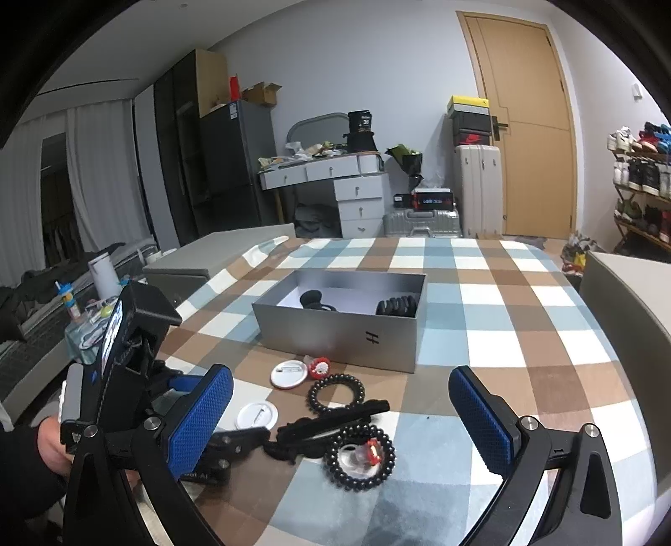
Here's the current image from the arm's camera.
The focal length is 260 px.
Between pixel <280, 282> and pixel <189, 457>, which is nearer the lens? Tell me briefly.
It looks like pixel <189, 457> is nearer.
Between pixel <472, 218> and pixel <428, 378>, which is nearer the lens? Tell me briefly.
It looks like pixel <428, 378> is nearer.
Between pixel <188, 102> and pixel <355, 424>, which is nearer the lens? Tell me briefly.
It looks like pixel <355, 424> is nearer.
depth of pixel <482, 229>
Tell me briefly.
Around 1501 mm.
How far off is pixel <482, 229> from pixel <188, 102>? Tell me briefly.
Looks like 2867 mm.
